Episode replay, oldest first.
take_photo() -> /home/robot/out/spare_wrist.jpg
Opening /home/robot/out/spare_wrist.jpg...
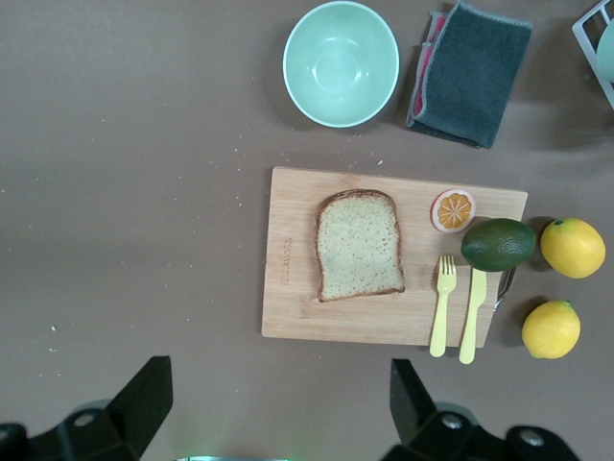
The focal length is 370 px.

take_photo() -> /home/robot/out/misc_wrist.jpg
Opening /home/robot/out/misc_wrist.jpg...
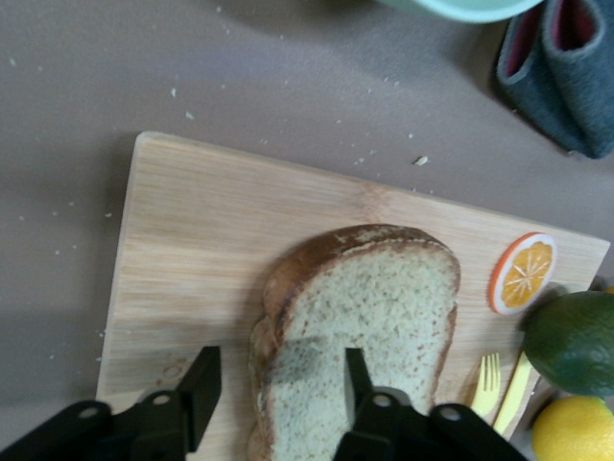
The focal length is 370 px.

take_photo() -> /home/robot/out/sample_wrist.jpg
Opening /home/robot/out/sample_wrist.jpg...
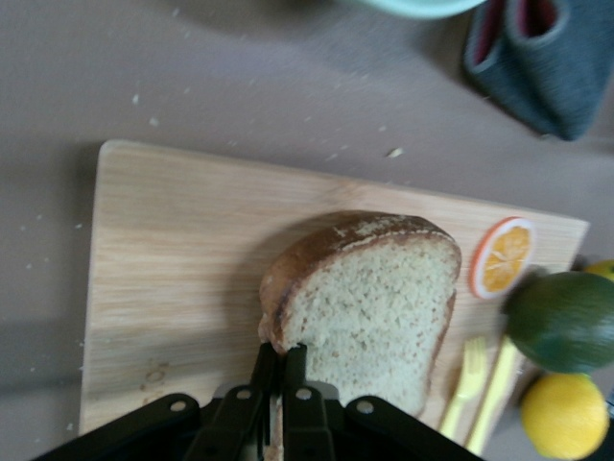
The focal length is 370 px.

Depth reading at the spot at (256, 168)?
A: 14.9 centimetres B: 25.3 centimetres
A: 14.9 centimetres

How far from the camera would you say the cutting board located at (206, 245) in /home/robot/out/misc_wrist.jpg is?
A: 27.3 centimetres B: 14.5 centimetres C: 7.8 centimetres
B: 14.5 centimetres

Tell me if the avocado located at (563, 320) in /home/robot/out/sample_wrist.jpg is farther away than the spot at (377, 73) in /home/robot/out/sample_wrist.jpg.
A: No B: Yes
B: Yes

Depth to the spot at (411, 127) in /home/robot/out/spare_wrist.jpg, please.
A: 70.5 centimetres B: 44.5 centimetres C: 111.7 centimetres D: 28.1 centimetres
B: 44.5 centimetres

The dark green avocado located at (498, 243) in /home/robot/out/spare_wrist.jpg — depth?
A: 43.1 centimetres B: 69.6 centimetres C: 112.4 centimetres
A: 43.1 centimetres

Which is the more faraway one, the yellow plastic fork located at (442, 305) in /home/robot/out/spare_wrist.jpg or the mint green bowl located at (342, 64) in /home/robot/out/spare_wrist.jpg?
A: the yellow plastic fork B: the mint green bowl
A: the yellow plastic fork

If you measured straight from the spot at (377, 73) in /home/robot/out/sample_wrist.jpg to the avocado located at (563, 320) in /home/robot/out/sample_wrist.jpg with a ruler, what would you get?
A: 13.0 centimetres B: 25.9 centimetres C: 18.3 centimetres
C: 18.3 centimetres

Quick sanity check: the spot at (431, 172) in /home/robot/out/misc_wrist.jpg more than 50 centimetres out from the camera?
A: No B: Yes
A: No

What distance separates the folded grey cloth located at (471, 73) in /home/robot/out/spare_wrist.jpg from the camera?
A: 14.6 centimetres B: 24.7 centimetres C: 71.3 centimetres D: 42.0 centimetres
D: 42.0 centimetres

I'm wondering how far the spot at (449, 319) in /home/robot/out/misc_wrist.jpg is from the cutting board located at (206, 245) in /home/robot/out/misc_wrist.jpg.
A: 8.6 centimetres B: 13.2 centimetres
B: 13.2 centimetres

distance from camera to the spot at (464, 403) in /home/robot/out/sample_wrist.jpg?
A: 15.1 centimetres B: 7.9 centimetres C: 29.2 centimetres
C: 29.2 centimetres

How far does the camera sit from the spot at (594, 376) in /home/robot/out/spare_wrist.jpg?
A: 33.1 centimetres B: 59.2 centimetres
B: 59.2 centimetres

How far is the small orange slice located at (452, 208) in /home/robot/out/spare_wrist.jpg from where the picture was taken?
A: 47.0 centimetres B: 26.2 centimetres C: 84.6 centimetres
A: 47.0 centimetres

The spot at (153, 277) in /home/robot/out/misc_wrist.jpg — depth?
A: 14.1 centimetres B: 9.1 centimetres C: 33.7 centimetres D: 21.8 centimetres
A: 14.1 centimetres

